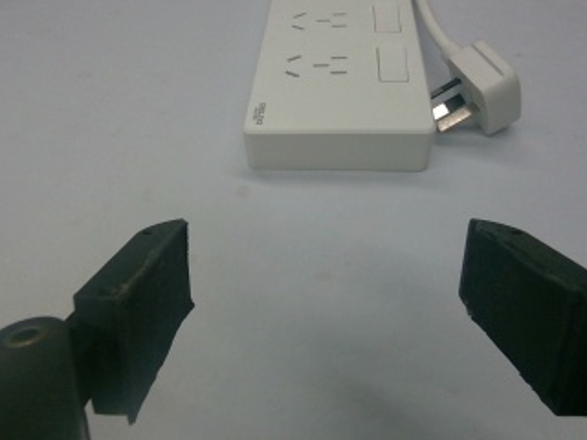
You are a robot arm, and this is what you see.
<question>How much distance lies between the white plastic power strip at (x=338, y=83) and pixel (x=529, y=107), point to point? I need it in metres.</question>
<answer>About 0.105 m.</answer>
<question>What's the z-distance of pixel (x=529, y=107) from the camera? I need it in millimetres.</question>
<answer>The camera is 212 mm from pixel (x=529, y=107).</answer>
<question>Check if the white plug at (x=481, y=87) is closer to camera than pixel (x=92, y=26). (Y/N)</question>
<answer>Y</answer>
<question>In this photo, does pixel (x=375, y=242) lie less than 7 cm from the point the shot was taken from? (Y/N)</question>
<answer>N</answer>
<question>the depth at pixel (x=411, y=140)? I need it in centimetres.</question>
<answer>Pixel (x=411, y=140) sits about 17.6 cm away.</answer>
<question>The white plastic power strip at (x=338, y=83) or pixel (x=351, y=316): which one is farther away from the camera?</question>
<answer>The white plastic power strip at (x=338, y=83).</answer>
